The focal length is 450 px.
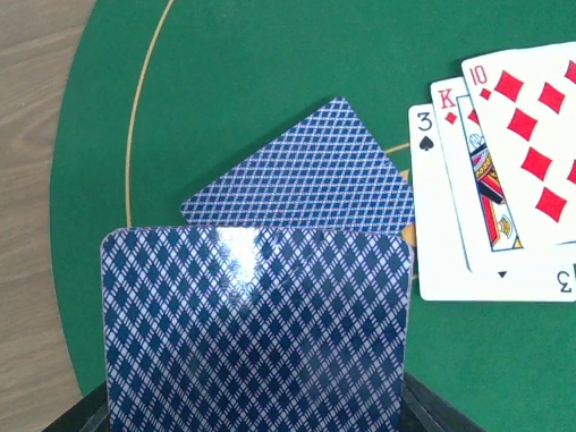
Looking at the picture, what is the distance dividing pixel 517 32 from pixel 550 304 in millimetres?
121

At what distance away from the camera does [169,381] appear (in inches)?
3.01

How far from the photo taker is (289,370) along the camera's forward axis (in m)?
0.080

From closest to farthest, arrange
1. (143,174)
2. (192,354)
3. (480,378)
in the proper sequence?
(192,354) → (480,378) → (143,174)

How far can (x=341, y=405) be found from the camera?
0.080 metres

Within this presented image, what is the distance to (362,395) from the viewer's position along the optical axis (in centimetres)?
8.0

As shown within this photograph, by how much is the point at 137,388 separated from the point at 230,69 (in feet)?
0.540

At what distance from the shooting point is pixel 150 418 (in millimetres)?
76

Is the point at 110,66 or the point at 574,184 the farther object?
the point at 110,66

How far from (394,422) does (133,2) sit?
0.718ft

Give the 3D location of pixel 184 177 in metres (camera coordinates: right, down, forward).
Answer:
(-0.046, -0.017, 0.195)

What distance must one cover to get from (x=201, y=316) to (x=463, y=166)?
5.84 inches

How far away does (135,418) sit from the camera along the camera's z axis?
0.075 metres

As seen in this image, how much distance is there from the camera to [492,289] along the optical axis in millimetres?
177

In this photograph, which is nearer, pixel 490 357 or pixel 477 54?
pixel 490 357

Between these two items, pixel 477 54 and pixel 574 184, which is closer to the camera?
pixel 574 184

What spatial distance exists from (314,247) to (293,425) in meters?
0.033

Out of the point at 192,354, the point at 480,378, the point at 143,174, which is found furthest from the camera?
the point at 143,174

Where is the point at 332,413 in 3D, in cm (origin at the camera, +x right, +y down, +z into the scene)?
(0.8, 3.6, 8.0)

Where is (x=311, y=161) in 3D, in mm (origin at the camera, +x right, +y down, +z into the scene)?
(9, -23, 190)

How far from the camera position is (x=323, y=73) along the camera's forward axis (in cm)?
20.6

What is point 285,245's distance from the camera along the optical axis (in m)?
0.079

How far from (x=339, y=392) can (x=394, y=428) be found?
0.038 ft
